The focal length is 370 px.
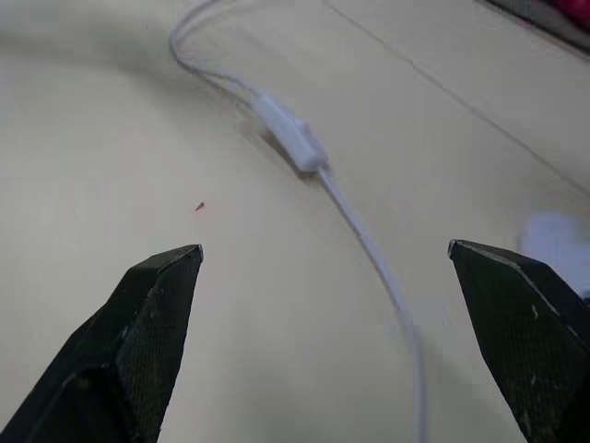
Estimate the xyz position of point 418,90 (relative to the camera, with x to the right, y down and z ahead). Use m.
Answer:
(0.106, -0.107, 0.297)

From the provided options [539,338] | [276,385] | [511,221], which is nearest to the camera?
[539,338]

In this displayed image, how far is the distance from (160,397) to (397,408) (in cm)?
11.2

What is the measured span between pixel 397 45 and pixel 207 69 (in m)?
0.177

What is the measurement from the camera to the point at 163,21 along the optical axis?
32.5 centimetres

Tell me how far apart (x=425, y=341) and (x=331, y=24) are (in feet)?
0.997

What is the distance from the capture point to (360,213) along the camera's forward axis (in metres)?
0.221

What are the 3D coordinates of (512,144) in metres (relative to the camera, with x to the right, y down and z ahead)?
(0.165, -0.057, 0.269)

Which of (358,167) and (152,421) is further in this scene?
(358,167)

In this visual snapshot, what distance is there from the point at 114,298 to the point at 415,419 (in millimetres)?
132

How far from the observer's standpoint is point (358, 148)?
0.252 meters

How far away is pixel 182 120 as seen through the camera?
0.256 metres

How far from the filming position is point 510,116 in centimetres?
28.6

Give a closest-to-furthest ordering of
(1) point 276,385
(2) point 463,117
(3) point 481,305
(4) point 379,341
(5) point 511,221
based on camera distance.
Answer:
1. (3) point 481,305
2. (1) point 276,385
3. (4) point 379,341
4. (5) point 511,221
5. (2) point 463,117

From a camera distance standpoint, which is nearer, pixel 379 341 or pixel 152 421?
pixel 152 421

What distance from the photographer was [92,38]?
11.93 inches

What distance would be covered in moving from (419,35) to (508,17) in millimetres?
121

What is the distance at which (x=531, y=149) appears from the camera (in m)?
0.267

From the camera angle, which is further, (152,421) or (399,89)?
(399,89)

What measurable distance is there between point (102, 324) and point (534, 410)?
0.080 meters

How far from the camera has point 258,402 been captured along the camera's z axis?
0.126 m

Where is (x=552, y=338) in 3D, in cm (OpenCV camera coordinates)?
(4.6, 2.0, 6.3)

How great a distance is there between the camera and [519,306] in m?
0.072
